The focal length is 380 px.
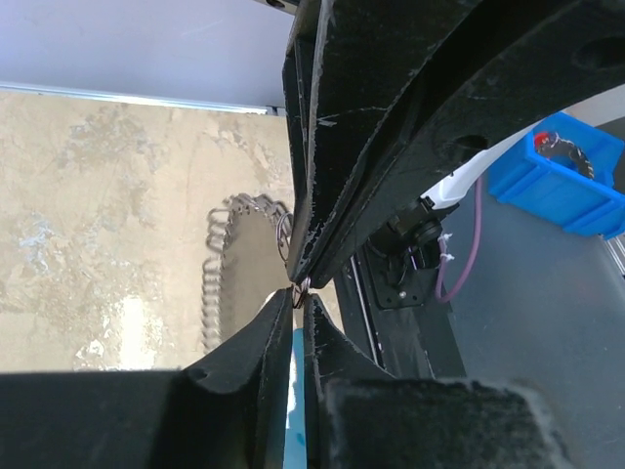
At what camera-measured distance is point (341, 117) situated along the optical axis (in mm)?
80

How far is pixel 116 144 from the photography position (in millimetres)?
505

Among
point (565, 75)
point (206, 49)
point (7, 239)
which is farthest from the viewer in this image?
point (206, 49)

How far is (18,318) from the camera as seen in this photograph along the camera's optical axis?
1.240ft

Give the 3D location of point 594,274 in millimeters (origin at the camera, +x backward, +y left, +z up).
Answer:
(-657, -481, -64)

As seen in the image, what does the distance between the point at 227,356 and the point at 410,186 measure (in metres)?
0.060

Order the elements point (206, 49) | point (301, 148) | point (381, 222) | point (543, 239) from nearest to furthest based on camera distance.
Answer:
point (381, 222)
point (301, 148)
point (206, 49)
point (543, 239)

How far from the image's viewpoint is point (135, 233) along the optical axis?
45.5 cm

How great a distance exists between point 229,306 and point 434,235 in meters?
0.250

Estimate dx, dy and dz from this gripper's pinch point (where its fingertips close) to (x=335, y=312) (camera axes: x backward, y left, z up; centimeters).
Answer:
(-33.9, -2.9, -7.1)

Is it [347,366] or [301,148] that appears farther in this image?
[301,148]

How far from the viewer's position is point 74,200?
0.452 m

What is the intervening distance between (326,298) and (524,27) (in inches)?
17.77

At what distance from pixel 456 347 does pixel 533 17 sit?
0.509 meters

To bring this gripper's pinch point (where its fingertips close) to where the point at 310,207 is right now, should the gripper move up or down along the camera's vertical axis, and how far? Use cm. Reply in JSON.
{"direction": "up", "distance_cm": 3.3}

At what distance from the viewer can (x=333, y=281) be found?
50.9 centimetres

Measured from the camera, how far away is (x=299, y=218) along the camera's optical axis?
12.4 centimetres

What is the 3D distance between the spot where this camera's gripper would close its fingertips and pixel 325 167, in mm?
69

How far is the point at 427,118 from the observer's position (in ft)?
0.250

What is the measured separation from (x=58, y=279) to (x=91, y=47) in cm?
33.0

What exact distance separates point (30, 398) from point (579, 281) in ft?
2.517

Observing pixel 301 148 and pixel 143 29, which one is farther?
pixel 143 29

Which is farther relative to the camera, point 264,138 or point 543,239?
point 543,239

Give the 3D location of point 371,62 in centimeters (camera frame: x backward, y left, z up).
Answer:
(-6.7, -0.9, 3.1)

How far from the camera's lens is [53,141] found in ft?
1.575

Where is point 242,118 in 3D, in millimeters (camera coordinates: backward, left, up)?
(-597, 120, 187)

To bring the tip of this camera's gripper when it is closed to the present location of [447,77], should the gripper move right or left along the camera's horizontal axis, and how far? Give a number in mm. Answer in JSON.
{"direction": "right", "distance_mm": 32}
